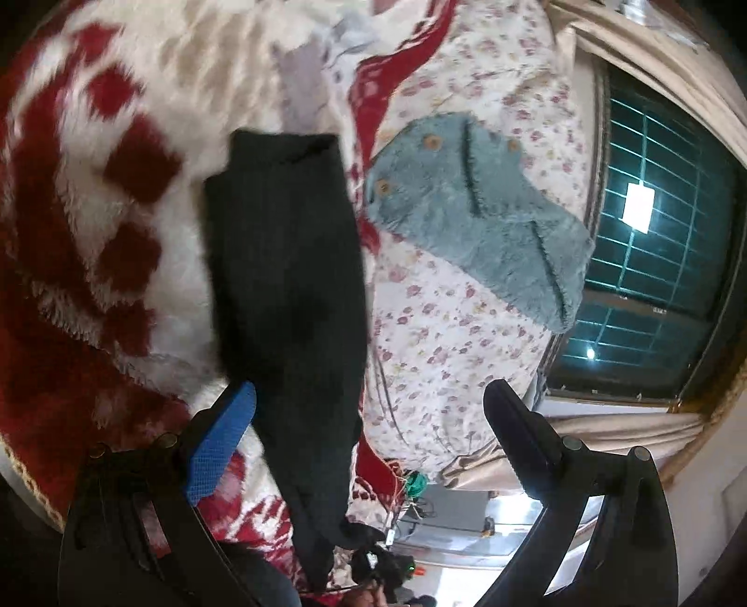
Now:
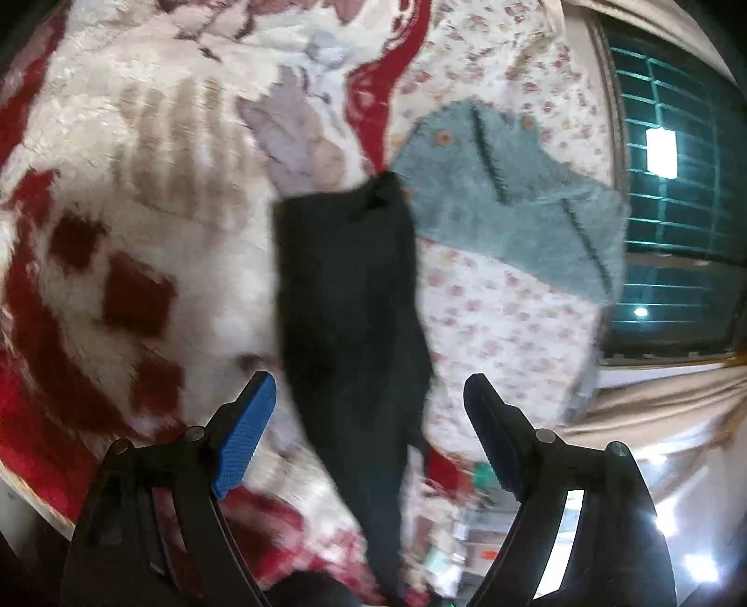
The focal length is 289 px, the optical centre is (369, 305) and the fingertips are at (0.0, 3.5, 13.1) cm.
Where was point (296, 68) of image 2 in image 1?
[322, 40]
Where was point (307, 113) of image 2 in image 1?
[320, 81]
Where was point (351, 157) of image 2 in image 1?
[346, 134]
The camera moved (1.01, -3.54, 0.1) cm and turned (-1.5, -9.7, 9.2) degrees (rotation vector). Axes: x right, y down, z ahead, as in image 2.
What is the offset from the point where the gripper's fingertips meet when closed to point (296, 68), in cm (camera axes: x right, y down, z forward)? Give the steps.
Match in image 1: (322, 40)
Lens distortion: too large to triangulate
Depth by eye ≈ 16.4 cm
Right of the camera ≈ -5.8 cm
Down from the camera ≈ -18.6 cm
From the fingertips = (right, down, depth) − fingertips = (-5.8, -18.6, 16.4) − (0.0, 3.5, 13.1) = (-5.8, -22.1, 3.3) cm
If I closed now, would that point be between the fingertips? no
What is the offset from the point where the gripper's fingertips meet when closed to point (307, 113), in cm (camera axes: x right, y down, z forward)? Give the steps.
Match in image 1: (320, 81)
Lens distortion: too large to triangulate
Depth by eye ≈ 18.5 cm
Right of the camera ≈ -4.8 cm
Down from the camera ≈ -15.0 cm
From the fingertips = (right, down, depth) − fingertips = (-4.8, -15.0, 18.5) − (0.0, 3.5, 13.1) = (-4.8, -18.5, 5.4) cm
If I closed now, would that point be between the fingertips? no
